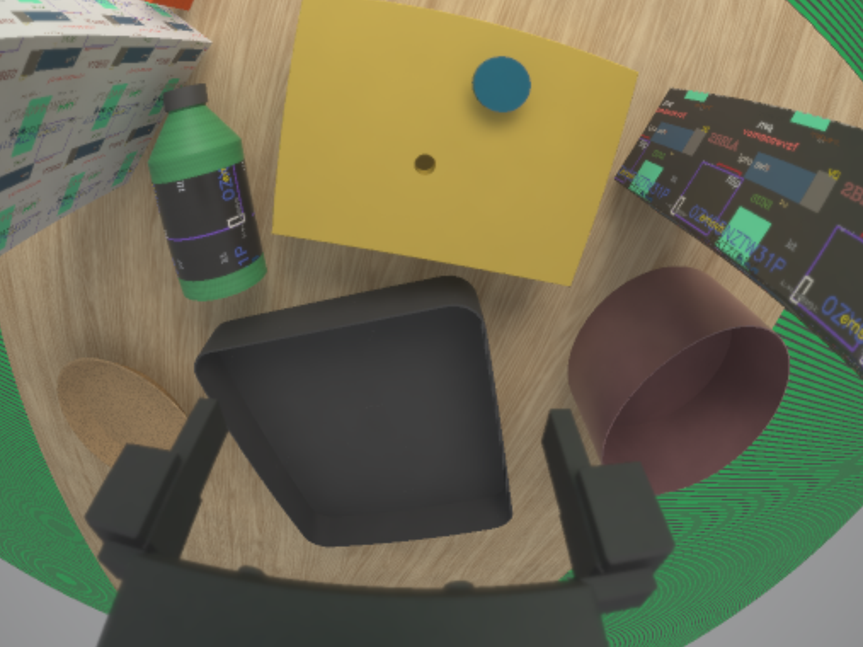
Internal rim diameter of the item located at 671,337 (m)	0.183 m
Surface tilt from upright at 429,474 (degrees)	90°
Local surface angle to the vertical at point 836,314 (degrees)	0°
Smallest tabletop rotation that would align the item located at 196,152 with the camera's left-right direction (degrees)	87°
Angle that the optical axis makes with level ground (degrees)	58°
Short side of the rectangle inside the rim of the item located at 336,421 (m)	0.235 m
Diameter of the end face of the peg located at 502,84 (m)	0.032 m
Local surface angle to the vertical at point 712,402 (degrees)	0°
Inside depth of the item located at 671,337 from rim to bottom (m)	0.093 m
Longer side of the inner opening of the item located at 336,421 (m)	0.289 m
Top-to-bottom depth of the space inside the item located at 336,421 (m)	0.044 m
